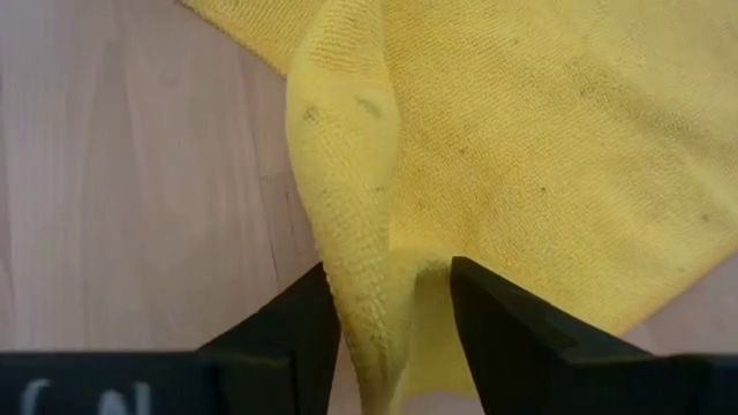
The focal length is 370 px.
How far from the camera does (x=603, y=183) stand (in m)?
0.157

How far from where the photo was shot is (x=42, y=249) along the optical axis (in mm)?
140

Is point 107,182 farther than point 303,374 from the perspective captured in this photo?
Yes

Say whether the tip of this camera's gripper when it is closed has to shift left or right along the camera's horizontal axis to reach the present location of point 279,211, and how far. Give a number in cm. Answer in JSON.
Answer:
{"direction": "left", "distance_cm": 4.5}

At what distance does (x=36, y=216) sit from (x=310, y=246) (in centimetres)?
10.5

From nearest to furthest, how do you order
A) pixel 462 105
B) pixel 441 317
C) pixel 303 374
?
pixel 303 374 < pixel 441 317 < pixel 462 105

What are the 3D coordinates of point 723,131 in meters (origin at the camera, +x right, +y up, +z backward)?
(0.157, 0.034, -0.164)

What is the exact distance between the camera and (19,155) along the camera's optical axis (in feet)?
0.476

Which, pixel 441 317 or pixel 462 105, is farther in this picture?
pixel 462 105

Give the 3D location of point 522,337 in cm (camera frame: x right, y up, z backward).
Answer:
(2.6, -2.2, -6.3)

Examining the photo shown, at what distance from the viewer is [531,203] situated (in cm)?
15.3

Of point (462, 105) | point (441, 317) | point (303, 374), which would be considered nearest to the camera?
point (303, 374)

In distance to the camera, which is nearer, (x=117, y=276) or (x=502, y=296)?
(x=502, y=296)

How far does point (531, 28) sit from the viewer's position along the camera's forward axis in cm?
16.7

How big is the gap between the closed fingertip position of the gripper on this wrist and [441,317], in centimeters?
3.8

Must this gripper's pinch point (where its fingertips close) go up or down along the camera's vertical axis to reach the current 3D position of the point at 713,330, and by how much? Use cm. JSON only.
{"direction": "down", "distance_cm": 3.0}

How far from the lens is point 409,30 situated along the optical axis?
160mm

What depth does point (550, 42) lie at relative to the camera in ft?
0.547

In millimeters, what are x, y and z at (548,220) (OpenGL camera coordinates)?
(74, -5, -153)

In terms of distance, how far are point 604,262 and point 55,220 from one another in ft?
0.710

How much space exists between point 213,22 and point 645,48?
192mm

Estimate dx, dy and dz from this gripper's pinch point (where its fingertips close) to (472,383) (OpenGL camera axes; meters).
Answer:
(0.028, -0.046, -0.028)

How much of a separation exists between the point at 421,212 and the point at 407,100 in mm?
47

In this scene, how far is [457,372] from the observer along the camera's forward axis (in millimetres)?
137

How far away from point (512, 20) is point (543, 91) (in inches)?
1.42

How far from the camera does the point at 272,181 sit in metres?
0.149

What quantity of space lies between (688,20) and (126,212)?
0.855 ft
